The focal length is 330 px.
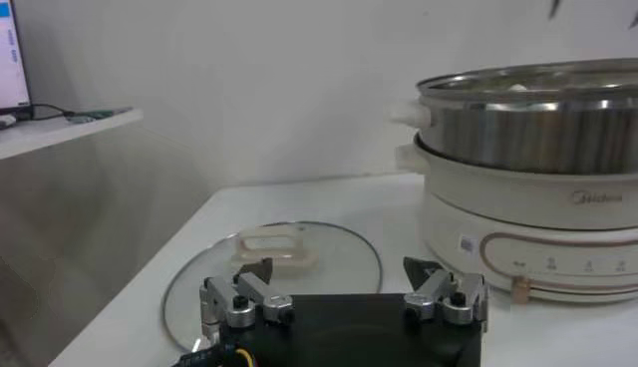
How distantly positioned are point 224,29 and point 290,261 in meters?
0.519

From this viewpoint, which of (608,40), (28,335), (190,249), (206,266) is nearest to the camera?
(206,266)

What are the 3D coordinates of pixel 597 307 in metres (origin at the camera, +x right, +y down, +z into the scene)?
(0.282, 0.123, 0.331)

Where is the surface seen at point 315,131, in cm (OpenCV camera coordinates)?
(-1.5, -12.4, 73.4)

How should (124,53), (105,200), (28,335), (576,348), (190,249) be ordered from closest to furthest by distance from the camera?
(576,348)
(190,249)
(124,53)
(105,200)
(28,335)

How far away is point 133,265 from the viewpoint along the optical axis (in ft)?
2.994

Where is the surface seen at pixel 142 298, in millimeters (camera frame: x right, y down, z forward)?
(-237, 147, 427)

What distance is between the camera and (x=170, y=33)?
0.688 metres

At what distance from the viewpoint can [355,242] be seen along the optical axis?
0.493 metres

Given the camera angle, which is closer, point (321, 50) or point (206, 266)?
point (206, 266)

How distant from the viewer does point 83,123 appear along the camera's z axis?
511mm

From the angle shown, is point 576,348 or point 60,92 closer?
point 576,348

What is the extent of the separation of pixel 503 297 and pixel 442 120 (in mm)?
206

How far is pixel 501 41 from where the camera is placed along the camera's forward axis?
0.635 meters

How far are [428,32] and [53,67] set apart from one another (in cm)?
82.7

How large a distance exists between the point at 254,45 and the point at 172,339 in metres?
0.564

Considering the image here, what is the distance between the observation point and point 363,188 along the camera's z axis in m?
0.687

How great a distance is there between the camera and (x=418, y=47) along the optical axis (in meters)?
0.652

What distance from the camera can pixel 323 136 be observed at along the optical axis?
0.736 meters

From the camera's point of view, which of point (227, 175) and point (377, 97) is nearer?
point (377, 97)

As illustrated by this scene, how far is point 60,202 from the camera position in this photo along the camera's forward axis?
0.859m

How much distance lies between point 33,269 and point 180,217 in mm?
516

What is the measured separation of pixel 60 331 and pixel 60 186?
52.3cm
